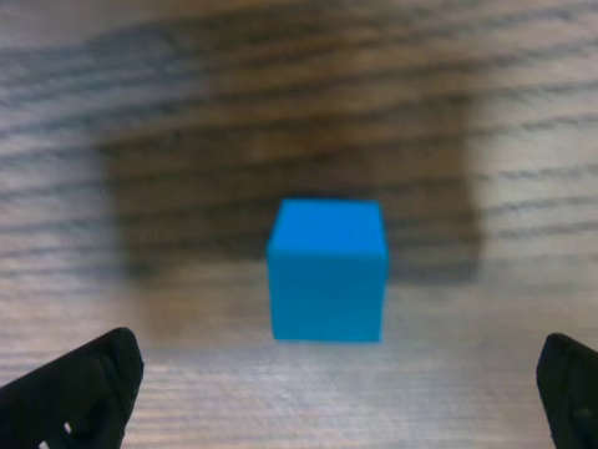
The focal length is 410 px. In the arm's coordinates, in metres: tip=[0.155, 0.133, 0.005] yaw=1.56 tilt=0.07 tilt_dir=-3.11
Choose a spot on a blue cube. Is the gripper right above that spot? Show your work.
Blue cube: at (328, 267)
Spot straight below the gripper: (338, 354)
Offset right in the image ≈ -0.002 m
Offset up in the image ≈ 0.025 m
Image right, in the arm's axes = (cos(yaw), sin(yaw)) = (cos(1.56), sin(1.56)) = (0.011, 1.000)
Image up, in the arm's axes = (-sin(yaw), cos(yaw)) = (-1.000, 0.011)
Move = offset right × image right + offset up × image up = -0.002 × (0.011, 1.000) + 0.025 × (-1.000, 0.011) = (-0.025, -0.002) m
Target = tip + move = (0.155, 0.133) + (-0.025, -0.002) = (0.130, 0.131) m
Length of the move = √((-0.025)² + (-0.002)²) = 0.025 m
Lined up (within 0.02 m)? 0.025 ≥ 0.02, so no
